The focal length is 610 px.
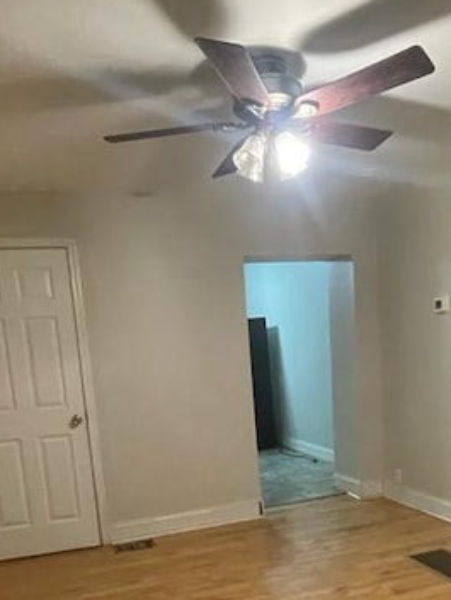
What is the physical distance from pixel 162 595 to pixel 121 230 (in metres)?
2.45

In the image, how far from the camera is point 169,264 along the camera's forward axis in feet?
14.6

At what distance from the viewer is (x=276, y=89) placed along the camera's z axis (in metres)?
2.59

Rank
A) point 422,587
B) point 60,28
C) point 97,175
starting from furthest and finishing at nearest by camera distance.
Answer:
point 97,175 > point 422,587 > point 60,28

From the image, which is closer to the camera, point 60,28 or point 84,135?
point 60,28

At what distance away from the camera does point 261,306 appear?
292 inches

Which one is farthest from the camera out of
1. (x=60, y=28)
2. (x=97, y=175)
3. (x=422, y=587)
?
(x=97, y=175)

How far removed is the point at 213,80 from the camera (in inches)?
110

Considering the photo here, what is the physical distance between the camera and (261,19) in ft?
7.78

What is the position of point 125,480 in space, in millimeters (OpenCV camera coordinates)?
(-723, 1310, 4196)

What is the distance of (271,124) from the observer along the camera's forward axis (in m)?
2.63

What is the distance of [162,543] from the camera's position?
3997 millimetres

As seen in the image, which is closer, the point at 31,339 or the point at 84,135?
the point at 84,135

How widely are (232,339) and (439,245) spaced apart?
1.57 meters

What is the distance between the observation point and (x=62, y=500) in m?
4.05

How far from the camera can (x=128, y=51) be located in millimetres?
2514

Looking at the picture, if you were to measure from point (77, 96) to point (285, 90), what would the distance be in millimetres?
895

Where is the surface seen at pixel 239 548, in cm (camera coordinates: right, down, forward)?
(9, 166, 375)

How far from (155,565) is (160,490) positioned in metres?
0.74

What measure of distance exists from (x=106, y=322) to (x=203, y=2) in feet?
8.02

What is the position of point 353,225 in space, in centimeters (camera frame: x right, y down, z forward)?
(99, -50, 492)

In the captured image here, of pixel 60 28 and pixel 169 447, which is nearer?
pixel 60 28

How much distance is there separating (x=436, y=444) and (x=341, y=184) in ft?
6.46
